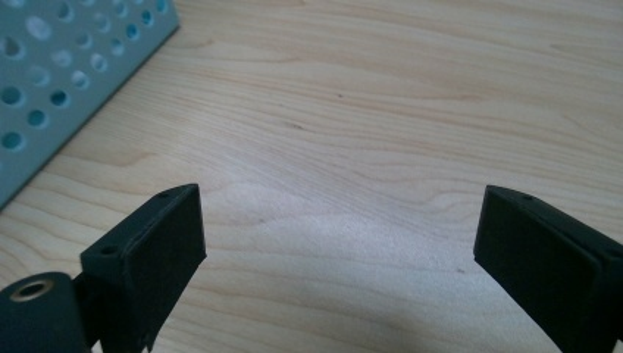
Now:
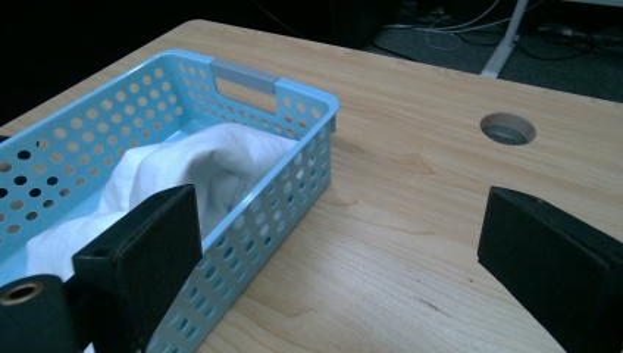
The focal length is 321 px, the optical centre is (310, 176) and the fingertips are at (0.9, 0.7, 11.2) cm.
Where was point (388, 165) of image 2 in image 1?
[251, 2]
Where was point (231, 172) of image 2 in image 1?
out of view
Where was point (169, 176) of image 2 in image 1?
out of view
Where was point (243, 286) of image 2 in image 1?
[57, 144]
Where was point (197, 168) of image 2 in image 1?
out of view
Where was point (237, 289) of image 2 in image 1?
[48, 147]
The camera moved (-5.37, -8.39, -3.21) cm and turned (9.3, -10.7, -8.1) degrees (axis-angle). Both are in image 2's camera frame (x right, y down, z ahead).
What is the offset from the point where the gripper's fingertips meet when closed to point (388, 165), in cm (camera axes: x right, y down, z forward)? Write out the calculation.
Match in image 1: (251, 2)
Lens distortion: small
Without the rotation = (251, 2) rotated by (-9.3, 10.7, 8.1) degrees = (333, 64)
Disparity in y = 64 - 165 = -101 px
Pixels from centre = 64 - 176 = -112 px
Depth = (focal length × move down - pixels from centre × move ahead) / disparity = (321 × (-8.39) - (-112) × (-3.21)) / (-101) = (-2693.19 - 359.52) / (-101) = -3052.71 / (-101) = 30.2 cm
Right of the camera = (x - centre x) × depth / focal length = (388 - 310) × 30.2 / 321 = 7.3 cm
Down from the camera = (y - centre y) × depth / focal length = (165 - 176) × 30.2 / 321 = -1.0 cm
From the fingertips = (right, down, depth) - fingertips = (7.3, -1.0, 30.2) - (0.9, 0.7, 11.2) = (6.4, -1.7, 19.0) cm
If I closed now, would that point be between the fingertips? no
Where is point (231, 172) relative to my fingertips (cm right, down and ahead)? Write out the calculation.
Match in image 1: out of view, so can't triangulate
Depth ≈ 19.4 cm
Right of the camera = (x - centre x) × depth / focal length = (231 - 310) × 19.4 / 321 = -4.8 cm
Down from the camera = (y - centre y) × depth / focal length = (172 - 176) × 19.4 / 321 = -0.2 cm
From the fingertips = (right, down, depth) - fingertips = (-4.8, -0.2, 19.4) - (0.9, 0.7, 11.2) = (-5.7, -0.9, 8.2) cm
If I closed now, would that point be between the fingertips? no
